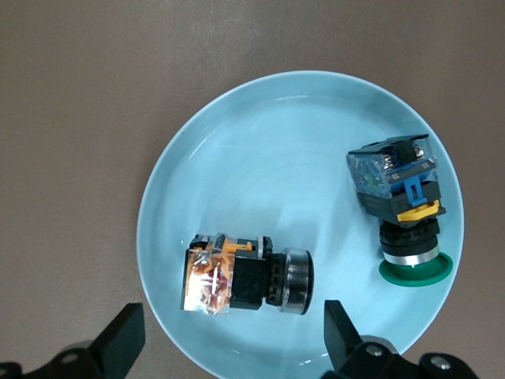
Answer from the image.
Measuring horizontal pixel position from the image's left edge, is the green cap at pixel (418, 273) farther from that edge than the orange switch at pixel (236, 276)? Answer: yes
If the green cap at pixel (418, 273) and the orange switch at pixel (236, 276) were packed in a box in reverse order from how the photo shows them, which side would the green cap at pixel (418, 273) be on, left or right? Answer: left
